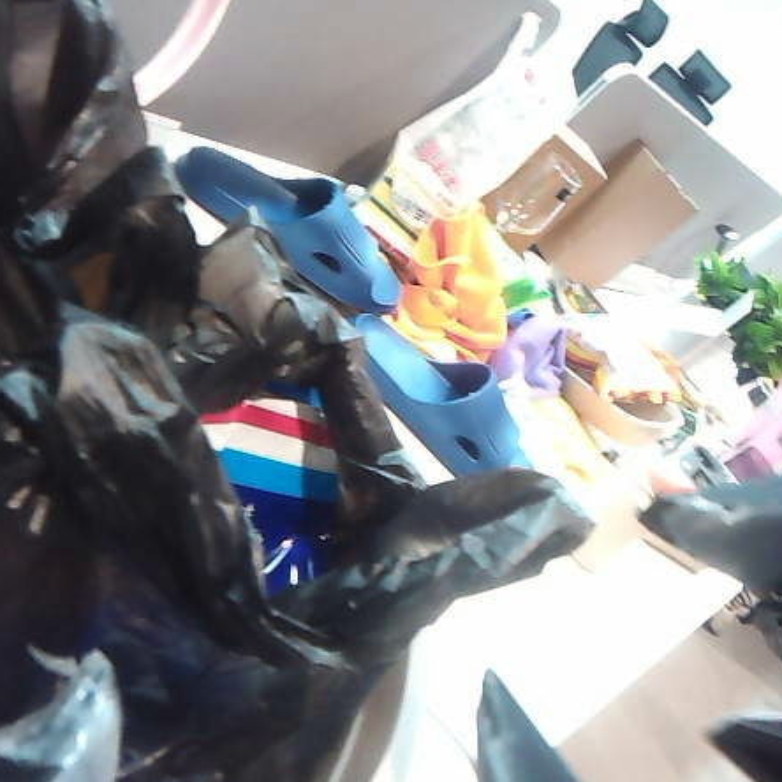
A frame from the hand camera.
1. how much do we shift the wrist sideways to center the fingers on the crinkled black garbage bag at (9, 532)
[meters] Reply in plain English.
With respect to the gripper tips, the lateral displacement of the crinkled black garbage bag at (9, 532) is 0.048 m to the left.
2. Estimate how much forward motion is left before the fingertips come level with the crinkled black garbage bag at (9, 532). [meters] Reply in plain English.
Counting only the direction the gripper points, the crinkled black garbage bag at (9, 532) is ahead of the jaw tips by 0.035 m.
